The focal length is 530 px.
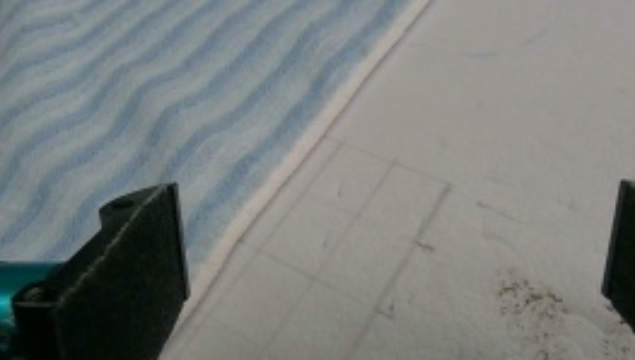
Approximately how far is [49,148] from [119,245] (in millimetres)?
132

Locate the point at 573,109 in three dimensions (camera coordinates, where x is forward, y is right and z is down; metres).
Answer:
(0.175, 0.087, -0.024)

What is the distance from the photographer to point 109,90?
0.21 m

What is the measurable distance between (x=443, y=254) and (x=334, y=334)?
0.124 feet

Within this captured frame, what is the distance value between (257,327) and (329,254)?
0.03 metres

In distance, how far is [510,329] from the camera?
130 mm

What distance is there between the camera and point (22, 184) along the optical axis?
182 mm

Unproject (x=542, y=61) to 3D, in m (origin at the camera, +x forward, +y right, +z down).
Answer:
(0.193, 0.084, -0.044)

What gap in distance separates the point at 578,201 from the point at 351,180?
68mm

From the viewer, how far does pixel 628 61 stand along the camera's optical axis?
0.19 m

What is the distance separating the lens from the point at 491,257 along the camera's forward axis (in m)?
0.14

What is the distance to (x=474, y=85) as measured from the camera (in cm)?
18.8

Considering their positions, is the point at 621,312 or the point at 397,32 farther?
the point at 397,32

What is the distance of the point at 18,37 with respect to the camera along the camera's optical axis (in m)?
0.24

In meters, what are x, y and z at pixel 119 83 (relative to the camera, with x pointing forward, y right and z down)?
(0.212, -0.078, -0.038)

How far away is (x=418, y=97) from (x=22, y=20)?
19.0 cm

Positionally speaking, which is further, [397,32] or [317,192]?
[397,32]

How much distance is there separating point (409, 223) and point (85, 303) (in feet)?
0.34

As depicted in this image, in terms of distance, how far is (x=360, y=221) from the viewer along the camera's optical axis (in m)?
0.16

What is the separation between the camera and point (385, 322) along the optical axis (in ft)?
0.45

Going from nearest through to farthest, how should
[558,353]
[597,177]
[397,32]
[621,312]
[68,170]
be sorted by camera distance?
[621,312]
[558,353]
[597,177]
[68,170]
[397,32]

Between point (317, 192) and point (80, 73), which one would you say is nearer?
point (317, 192)

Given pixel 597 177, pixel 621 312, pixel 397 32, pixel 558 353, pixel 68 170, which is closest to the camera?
pixel 621 312
